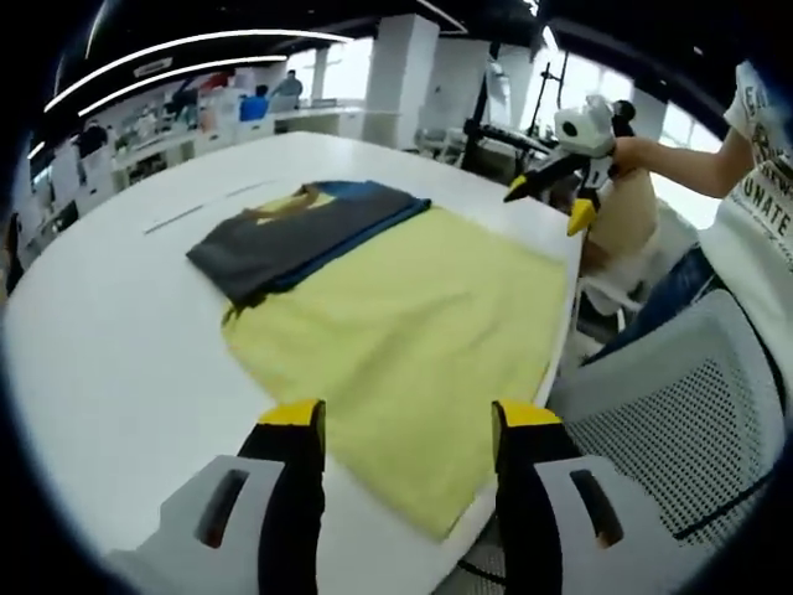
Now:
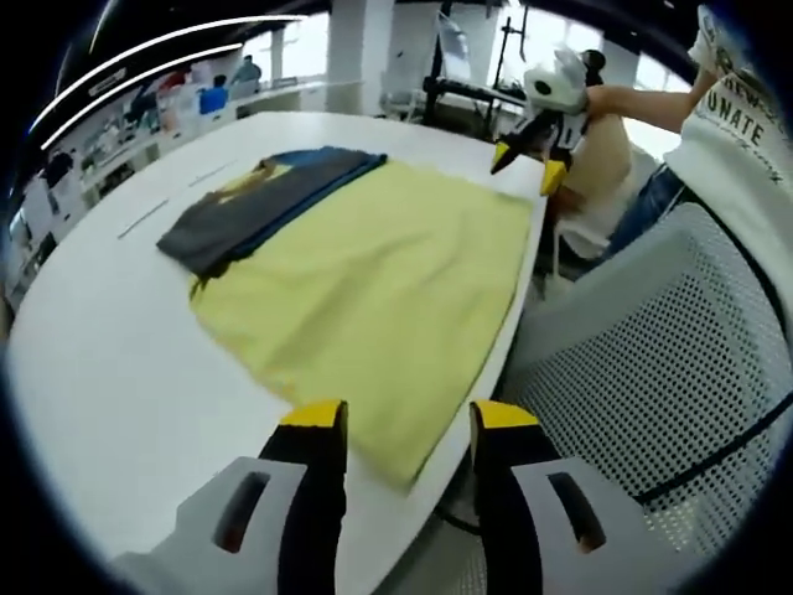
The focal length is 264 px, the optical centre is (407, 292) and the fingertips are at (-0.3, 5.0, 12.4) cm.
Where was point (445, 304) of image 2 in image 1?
[486, 369]
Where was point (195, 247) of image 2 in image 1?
[230, 268]
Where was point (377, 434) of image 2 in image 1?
[418, 492]
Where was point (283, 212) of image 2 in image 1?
[327, 248]
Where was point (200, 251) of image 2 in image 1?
[236, 274]
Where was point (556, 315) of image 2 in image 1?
[586, 385]
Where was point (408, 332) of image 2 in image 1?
[450, 395]
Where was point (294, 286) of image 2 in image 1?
[336, 333]
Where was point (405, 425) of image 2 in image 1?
[442, 484]
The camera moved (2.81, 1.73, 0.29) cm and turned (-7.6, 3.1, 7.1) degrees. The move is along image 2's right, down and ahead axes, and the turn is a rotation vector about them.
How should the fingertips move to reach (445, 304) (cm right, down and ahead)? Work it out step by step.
In image 1: (486, 369)
Lens distortion: too large to triangulate
Depth: about 20.3 cm
Right of the camera = (x - centre x) * depth / focal length = (445 - 407) * 20.3 / 264 = 2.9 cm
Down from the camera = (y - centre y) * depth / focal length = (304 - 292) * 20.3 / 264 = 0.9 cm
From the fingertips = (right, down, depth) - fingertips = (2.9, 0.9, 20.3) - (-0.3, 5.0, 12.4) = (3.2, -4.1, 7.9) cm
Between the fingers? no
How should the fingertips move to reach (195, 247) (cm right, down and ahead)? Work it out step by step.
In image 1: (230, 268)
Lens distortion: too large to triangulate
Depth: about 21.5 cm
Right of the camera: about -23.1 cm
Down from the camera: about -4.9 cm
From the fingertips = (right, down, depth) - fingertips = (-23.1, -4.9, 21.5) - (-0.3, 5.0, 12.4) = (-22.8, -9.9, 9.1) cm
Between the fingers? no
